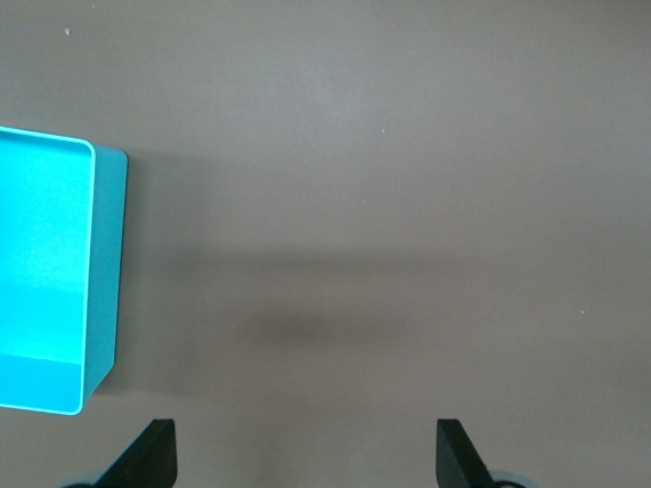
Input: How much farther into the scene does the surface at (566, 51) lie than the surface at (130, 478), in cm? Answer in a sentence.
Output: I'd say 42.3 cm.
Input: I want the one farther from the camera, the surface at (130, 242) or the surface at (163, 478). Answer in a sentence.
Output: I think the surface at (130, 242).
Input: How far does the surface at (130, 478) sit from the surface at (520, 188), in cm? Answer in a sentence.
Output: It's about 56.4 cm.
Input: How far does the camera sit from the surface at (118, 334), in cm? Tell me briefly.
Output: 61.0 cm.
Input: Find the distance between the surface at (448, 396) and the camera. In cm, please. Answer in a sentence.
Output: It's about 62.5 cm away.
